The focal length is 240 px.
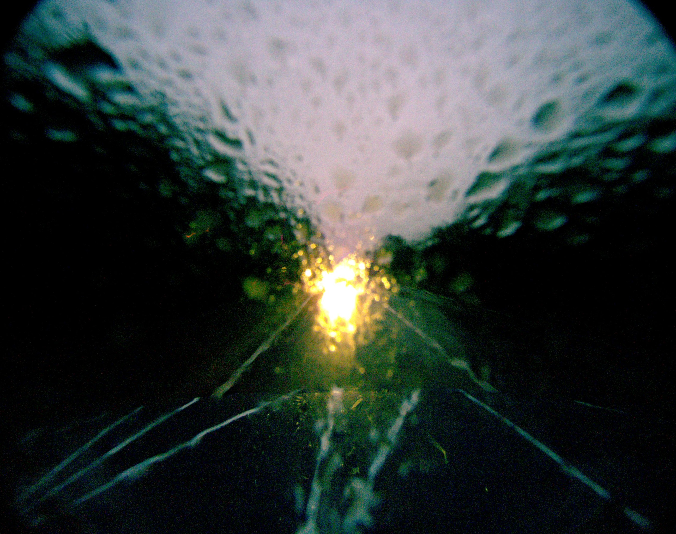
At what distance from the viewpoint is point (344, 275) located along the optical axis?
2289 cm

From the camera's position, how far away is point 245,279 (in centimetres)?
2293

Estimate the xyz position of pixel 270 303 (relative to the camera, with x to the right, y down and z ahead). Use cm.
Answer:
(-374, 181, 1285)

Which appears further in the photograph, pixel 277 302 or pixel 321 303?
pixel 277 302

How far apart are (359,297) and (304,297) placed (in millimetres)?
3413

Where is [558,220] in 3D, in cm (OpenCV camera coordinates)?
(1101, -244, 1192)

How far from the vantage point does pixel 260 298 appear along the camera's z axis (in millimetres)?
15300

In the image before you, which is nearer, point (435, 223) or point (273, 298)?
point (273, 298)

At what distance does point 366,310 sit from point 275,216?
2897 cm

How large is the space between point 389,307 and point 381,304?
1.00 meters

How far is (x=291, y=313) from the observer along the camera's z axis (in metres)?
9.32

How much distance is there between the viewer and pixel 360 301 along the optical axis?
37.5ft

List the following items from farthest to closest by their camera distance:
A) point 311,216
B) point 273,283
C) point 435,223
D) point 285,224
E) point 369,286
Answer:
point 311,216, point 435,223, point 285,224, point 273,283, point 369,286

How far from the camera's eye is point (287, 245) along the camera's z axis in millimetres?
38832

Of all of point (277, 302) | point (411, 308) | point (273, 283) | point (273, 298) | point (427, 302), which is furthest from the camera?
point (273, 283)

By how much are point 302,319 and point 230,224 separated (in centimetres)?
1531

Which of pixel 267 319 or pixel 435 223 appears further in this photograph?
pixel 435 223

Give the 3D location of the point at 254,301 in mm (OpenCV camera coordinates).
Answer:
(-4959, 1858, 13957)

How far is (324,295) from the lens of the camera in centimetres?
1428

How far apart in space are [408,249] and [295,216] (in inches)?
1147

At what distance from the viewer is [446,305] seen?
9.91 metres

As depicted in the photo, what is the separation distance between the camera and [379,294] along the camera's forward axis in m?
14.1

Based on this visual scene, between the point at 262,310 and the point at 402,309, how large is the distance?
5.94m
